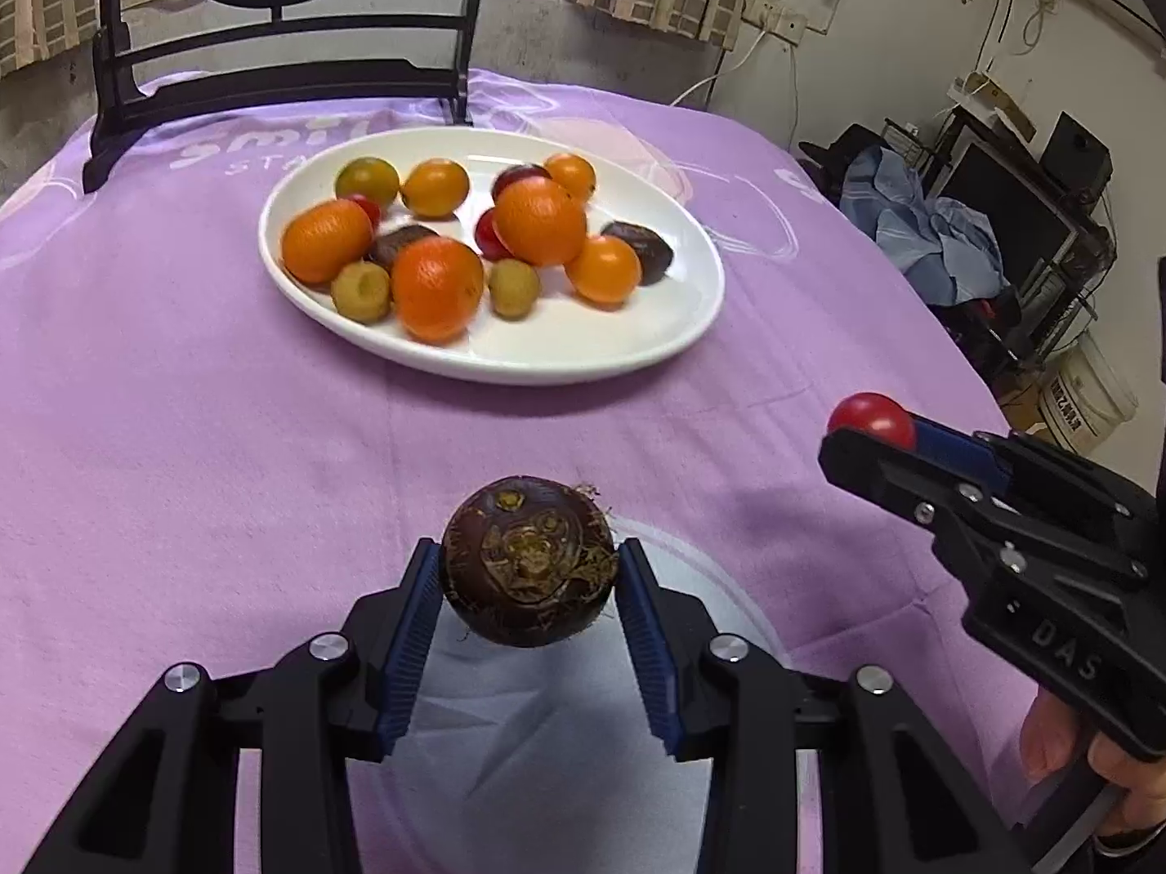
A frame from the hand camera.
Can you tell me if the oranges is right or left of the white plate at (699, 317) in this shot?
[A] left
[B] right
[A]
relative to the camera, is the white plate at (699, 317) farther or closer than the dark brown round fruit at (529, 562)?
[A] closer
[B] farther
[B]
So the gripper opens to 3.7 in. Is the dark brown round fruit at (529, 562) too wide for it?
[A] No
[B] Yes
[A]
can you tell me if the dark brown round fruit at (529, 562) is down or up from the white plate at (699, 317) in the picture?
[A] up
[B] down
[B]
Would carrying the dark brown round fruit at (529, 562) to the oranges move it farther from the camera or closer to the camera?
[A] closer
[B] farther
[B]
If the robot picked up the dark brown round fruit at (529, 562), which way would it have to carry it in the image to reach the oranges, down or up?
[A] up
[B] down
[A]
